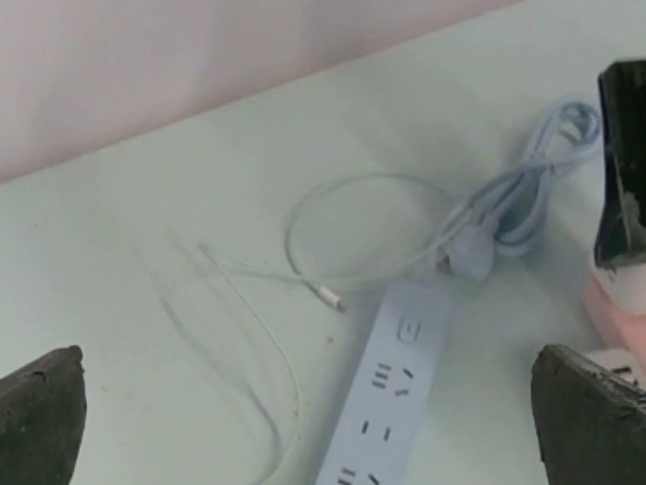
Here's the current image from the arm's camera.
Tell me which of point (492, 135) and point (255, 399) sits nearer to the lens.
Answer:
point (255, 399)
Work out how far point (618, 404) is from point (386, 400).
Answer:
335 mm
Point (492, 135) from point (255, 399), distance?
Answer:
303 mm
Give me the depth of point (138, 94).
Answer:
602 mm
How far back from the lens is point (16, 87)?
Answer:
541 mm
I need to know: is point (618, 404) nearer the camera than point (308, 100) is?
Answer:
yes
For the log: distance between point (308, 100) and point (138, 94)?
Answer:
142 mm
